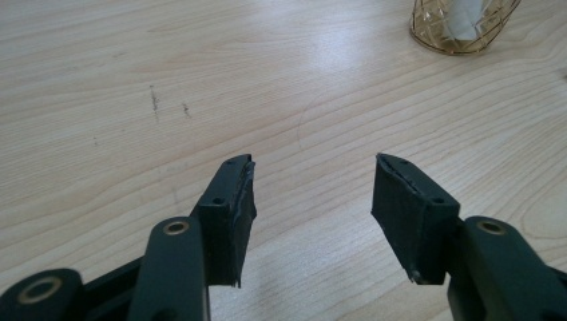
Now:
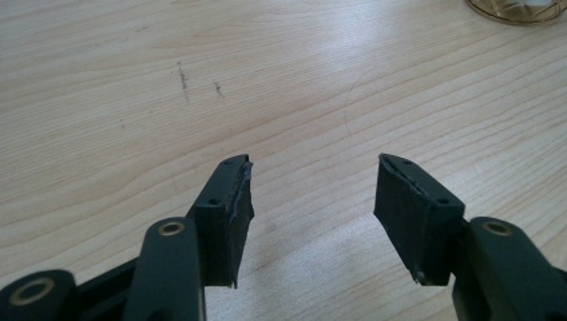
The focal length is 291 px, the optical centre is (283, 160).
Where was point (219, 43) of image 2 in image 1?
[190, 68]
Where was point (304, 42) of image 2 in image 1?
[266, 68]
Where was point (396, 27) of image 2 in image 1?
[349, 55]
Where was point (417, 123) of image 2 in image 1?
[361, 140]
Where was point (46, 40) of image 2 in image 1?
[26, 64]
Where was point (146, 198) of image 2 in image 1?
[113, 209]
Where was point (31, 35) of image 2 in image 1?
[12, 59]
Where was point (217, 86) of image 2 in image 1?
[185, 107]
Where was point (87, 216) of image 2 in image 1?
[57, 226]
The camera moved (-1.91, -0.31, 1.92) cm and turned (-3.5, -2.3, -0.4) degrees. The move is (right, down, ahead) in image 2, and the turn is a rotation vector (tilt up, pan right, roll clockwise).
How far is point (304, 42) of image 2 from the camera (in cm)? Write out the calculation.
Same point in image 1: (266, 68)
Lens distortion: small
Corrected for the turn = (266, 68) rotated by (3.5, 2.3, 0.4) degrees = (278, 48)
Disparity in x = 278 − 304 = -26 px
Pixels from centre = 278 − 283 = -5 px
Depth = (focal length × move right − pixels from centre × move ahead) ÷ disparity = (291 × (-1.91) − (-5) × 1.92) ÷ (-26) = (-555.81 − (-9.6)) ÷ (-26) = -546.21 ÷ (-26) = 21.0 cm
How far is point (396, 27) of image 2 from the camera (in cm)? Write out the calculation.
Same point in image 1: (349, 55)
Lens distortion: small
Corrected for the turn = (349, 55) rotated by (3.5, 2.3, 0.4) degrees = (364, 34)
Disparity in x = 364 − 396 = -32 px
Pixels from centre = 364 − 283 = 81 px
Depth = (focal length × move right − pixels from centre × move ahead) ÷ disparity = (291 × (-1.91) − 81 × 1.92) ÷ (-32) = (-555.81 − 155.52) ÷ (-32) = -711.33 ÷ (-32) = 22.2 cm
